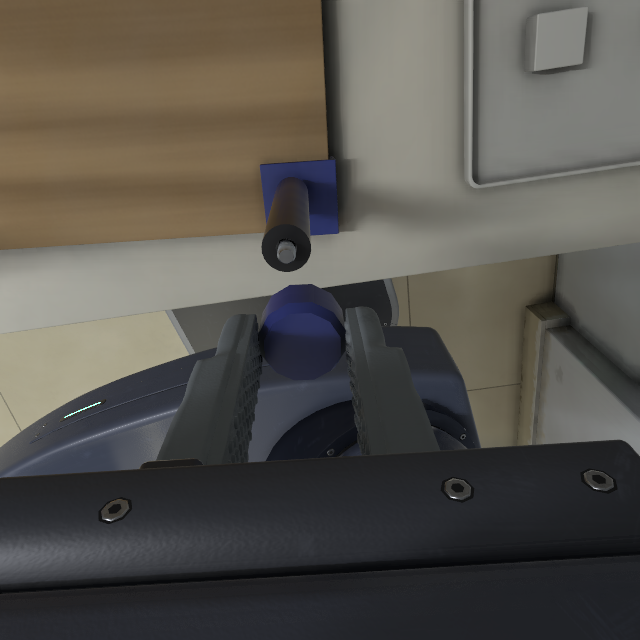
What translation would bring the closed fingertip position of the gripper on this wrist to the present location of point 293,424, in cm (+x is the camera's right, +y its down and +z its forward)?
(-1.3, 7.0, 17.5)

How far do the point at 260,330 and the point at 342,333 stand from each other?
2.7 centimetres

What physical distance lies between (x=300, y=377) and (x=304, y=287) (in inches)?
1.23

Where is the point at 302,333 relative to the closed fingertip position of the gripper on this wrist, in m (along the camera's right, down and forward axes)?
(0.000, -0.001, -0.012)

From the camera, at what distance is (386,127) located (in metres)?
0.32

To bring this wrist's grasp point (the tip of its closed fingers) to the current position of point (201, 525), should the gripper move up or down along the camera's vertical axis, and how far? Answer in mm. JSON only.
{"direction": "down", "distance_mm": 23}

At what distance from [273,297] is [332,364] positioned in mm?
32

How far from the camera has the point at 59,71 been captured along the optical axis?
281 mm

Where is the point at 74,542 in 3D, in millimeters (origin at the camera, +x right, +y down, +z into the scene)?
(-34, 31, 64)

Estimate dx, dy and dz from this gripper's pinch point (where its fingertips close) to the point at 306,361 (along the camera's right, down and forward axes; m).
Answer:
(0.001, 0.008, -0.007)

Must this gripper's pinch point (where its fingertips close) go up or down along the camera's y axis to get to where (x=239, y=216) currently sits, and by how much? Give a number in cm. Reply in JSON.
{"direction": "up", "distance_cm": 7.7}

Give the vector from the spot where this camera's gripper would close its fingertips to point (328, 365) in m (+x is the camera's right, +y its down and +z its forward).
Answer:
(0.009, 0.010, -0.007)

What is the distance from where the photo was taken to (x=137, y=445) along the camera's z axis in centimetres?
34.2

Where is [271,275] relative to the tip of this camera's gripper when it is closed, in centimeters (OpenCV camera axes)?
(-3.1, -4.0, 19.7)

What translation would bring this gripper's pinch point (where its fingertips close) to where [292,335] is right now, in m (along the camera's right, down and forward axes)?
(-0.003, 0.000, -0.012)

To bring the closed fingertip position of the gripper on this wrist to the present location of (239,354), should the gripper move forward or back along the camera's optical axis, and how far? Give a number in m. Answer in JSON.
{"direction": "back", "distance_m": 0.029}

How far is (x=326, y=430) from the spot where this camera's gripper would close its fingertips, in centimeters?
16.4

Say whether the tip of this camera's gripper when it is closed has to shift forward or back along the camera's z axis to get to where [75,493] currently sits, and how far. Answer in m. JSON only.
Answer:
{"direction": "back", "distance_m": 0.091}

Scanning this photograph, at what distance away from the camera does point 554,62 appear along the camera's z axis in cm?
28.4

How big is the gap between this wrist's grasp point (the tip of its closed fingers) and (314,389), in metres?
0.17
